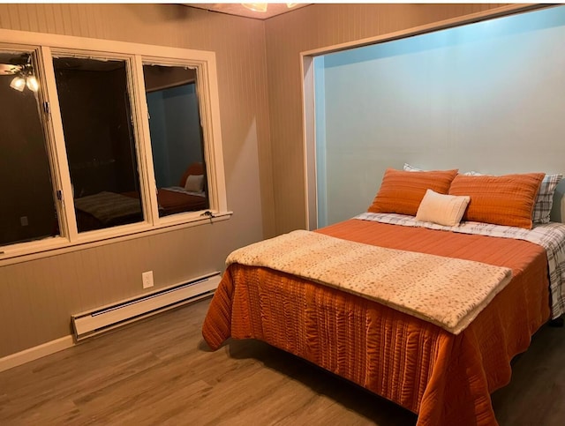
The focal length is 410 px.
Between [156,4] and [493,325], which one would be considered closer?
[493,325]

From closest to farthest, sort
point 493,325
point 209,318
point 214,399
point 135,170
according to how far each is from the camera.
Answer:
point 493,325 → point 214,399 → point 209,318 → point 135,170

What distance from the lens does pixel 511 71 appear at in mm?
2873

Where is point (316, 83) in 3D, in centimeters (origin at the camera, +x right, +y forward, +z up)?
(33, 392, 126)

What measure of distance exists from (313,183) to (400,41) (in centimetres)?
144

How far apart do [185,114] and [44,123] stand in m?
1.11

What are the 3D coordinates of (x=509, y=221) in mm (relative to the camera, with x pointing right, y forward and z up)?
(1503, 2680, -58)

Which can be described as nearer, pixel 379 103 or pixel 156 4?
pixel 156 4

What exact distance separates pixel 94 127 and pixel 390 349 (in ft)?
8.15

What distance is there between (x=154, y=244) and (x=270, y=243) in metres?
1.17

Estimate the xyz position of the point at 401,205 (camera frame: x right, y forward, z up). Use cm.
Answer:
(94, 320, 6)

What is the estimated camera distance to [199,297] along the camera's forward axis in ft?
11.4

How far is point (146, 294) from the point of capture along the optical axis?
3.20 meters

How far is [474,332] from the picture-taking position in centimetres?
165

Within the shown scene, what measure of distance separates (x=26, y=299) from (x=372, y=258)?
221cm

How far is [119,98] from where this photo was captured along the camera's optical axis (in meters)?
3.03

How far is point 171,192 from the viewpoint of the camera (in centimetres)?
344

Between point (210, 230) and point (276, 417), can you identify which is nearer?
point (276, 417)

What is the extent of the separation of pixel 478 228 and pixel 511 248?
40 cm

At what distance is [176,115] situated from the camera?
3.39 meters

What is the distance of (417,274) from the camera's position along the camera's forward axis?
1.94m

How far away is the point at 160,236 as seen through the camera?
3.25m

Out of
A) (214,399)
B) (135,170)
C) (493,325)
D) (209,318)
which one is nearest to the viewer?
(493,325)
